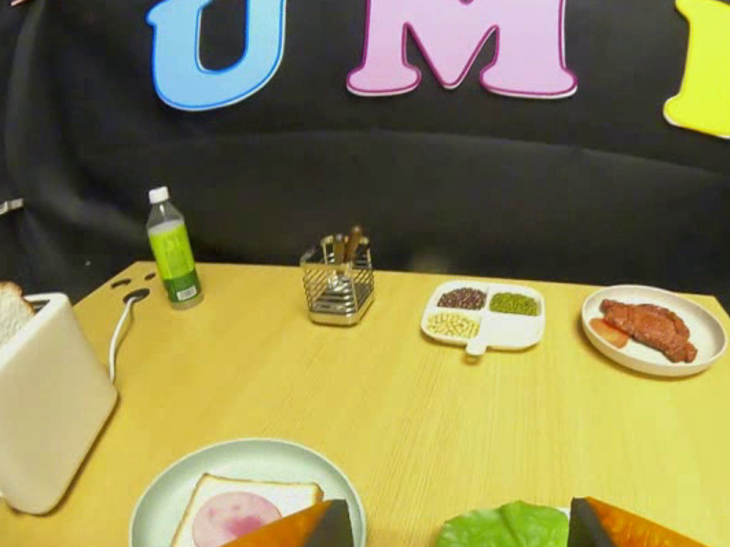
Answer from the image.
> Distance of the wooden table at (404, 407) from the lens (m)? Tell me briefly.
That's 0.440 m.
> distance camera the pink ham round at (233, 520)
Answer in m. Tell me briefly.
The pink ham round at (233, 520) sits about 0.288 m away.
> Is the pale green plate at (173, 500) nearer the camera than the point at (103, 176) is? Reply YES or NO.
YES.
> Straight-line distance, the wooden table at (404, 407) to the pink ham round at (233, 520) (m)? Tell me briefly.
They're about 0.221 m apart.
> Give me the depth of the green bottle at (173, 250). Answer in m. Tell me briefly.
Roughly 0.672 m from the viewpoint.
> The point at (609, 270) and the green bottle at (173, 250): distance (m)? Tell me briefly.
roughly 0.729 m
